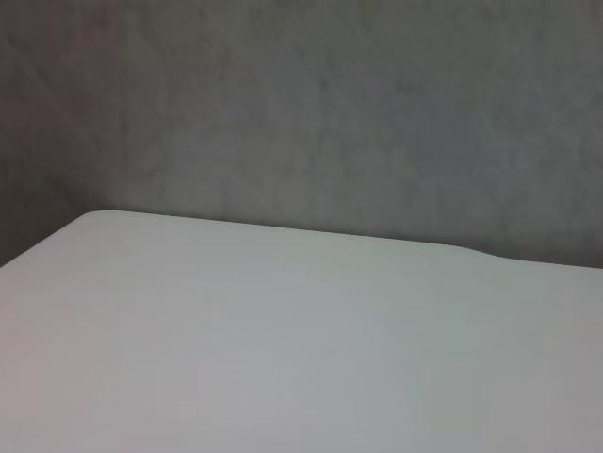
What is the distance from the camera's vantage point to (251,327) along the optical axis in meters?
0.39

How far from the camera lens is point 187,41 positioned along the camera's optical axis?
0.55 metres

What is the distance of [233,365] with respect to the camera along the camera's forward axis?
0.35 m

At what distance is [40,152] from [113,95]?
0.10m

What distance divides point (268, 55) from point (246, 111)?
0.06 metres

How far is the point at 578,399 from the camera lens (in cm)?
34.3

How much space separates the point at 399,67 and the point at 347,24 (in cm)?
6.3

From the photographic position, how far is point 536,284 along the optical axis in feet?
1.67

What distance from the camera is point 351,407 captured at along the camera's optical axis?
319 millimetres

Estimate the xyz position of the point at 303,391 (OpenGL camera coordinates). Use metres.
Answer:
(0.005, -0.093, -0.330)

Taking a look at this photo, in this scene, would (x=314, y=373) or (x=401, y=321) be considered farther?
(x=401, y=321)

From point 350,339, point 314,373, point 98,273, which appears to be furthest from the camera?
point 98,273

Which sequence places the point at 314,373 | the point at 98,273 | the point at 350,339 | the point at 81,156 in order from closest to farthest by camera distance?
the point at 314,373 → the point at 350,339 → the point at 98,273 → the point at 81,156

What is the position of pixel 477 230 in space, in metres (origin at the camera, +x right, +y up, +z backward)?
(0.189, -0.002, -0.599)

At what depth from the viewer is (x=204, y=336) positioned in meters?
0.38

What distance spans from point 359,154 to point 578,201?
0.22 metres

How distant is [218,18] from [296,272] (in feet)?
0.82

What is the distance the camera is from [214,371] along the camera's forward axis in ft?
1.12

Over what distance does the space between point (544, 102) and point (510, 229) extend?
0.13 m

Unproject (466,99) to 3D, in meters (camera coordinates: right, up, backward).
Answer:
(0.163, 0.123, -0.549)

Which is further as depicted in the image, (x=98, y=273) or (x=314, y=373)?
(x=98, y=273)

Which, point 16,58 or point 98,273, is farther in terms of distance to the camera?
point 16,58

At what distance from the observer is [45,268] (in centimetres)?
45.9
